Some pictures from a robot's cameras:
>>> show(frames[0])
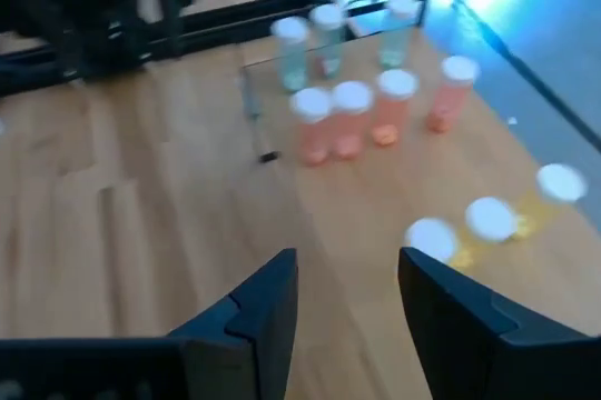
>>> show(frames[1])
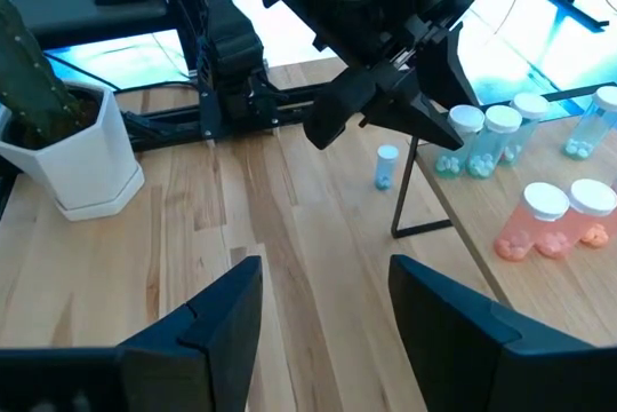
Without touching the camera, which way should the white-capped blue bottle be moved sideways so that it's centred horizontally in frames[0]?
left
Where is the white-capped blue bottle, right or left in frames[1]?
right
